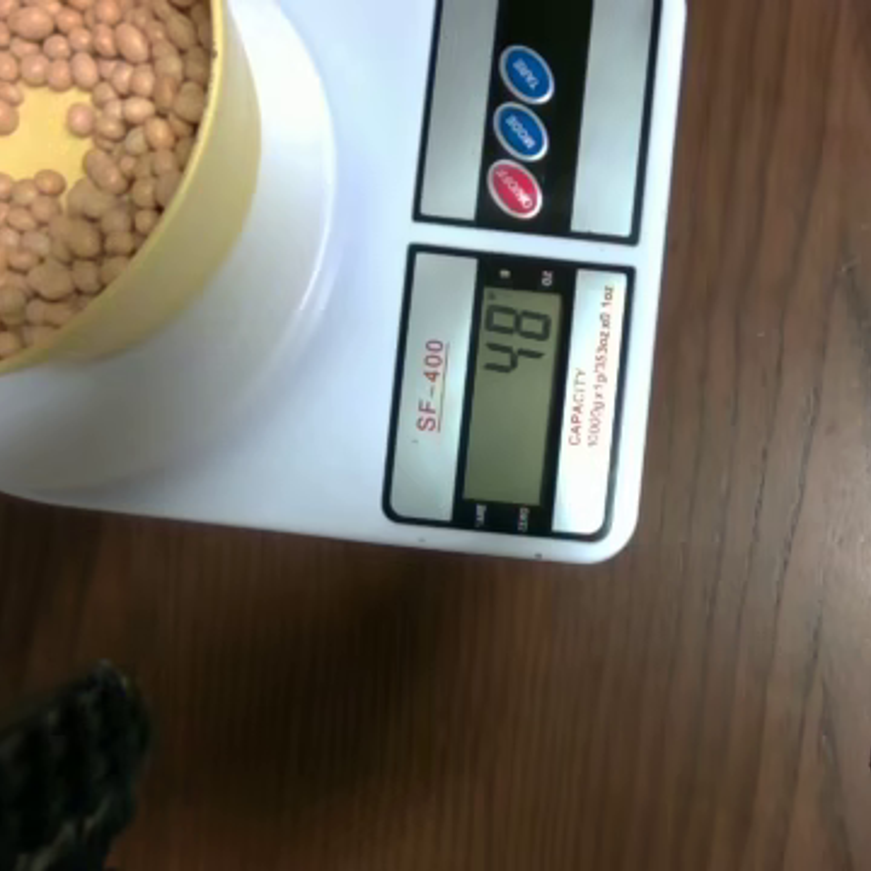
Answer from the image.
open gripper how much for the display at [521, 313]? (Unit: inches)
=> 0.8 inches.
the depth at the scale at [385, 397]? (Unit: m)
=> 0.194 meters.
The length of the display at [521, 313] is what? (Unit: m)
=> 0.052 meters.
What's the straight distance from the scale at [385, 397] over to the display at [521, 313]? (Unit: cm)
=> 4.0 centimeters.
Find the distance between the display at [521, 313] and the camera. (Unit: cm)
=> 19.6 centimeters.
